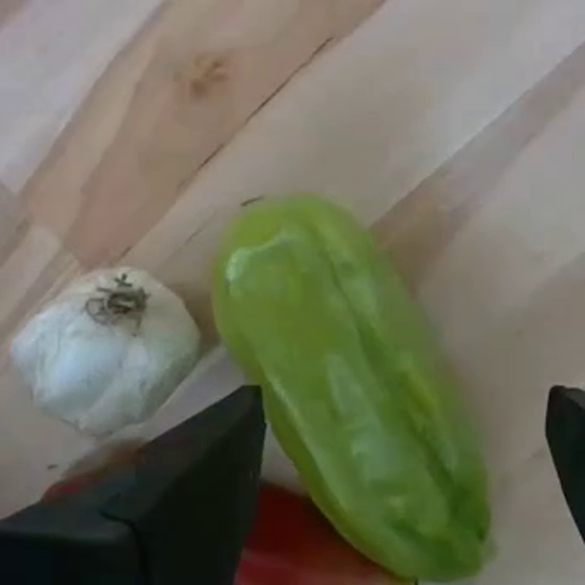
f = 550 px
Which way should I push the white garlic bulb to get it closer to the pepper @ x=316, y=314: left or right, from the camera's view?
A: right
B: left
A
If the robot grabbed the white garlic bulb when it meant to grab the pepper @ x=316, y=314, did it err to the right or left?
A: right
B: left
B
